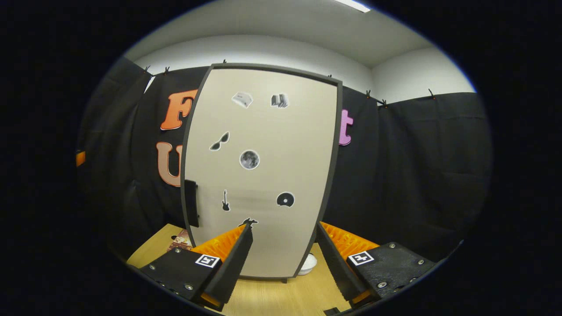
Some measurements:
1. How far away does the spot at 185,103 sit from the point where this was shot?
I'd estimate 72.8 centimetres.
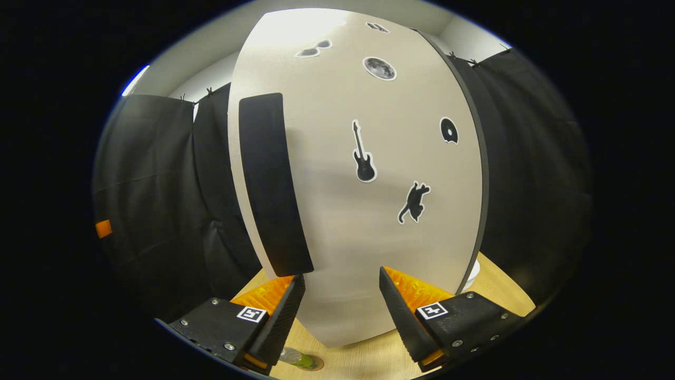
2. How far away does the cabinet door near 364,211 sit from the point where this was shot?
I'd estimate 14.7 centimetres.
